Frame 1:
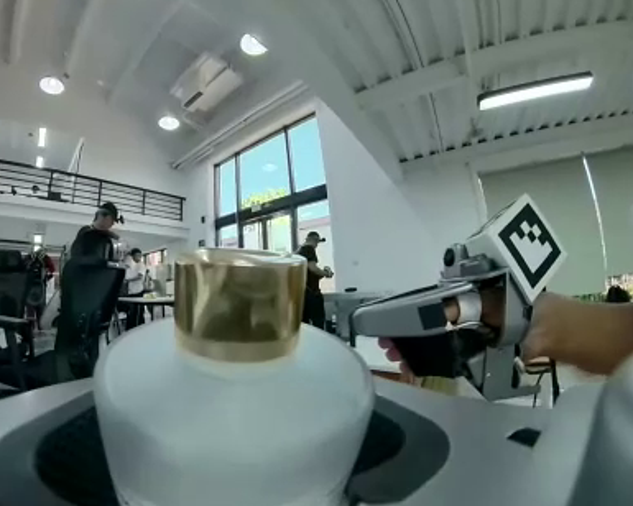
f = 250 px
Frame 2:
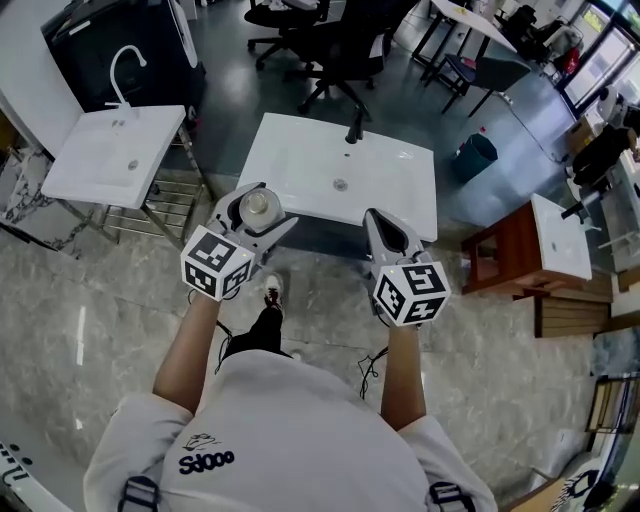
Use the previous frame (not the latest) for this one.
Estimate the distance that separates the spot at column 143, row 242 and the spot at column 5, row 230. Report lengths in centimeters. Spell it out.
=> Three hundred thirty-four centimetres
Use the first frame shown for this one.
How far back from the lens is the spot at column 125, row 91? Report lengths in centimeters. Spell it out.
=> Three hundred eighty-one centimetres
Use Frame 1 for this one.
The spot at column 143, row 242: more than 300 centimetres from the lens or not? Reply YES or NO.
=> YES
